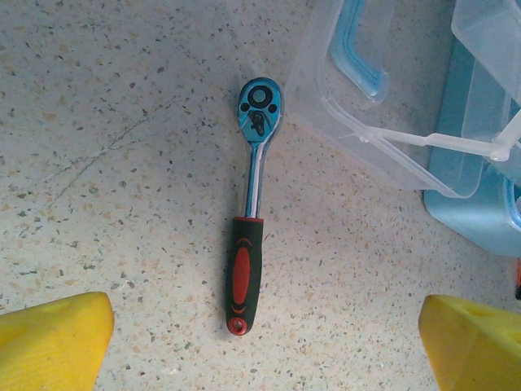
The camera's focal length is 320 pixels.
Seen from the camera, does the lid at pixel x=383, y=122 appear farther or closer than the loose ratchet at pixel x=248, y=236? Farther
From the camera's view, is my hand to the left of the lid at pixel x=383, y=122? True or false? True
Horizontally, relative to the lid at pixel x=383, y=122, is the loose ratchet at pixel x=248, y=236 left or right in the picture? Left
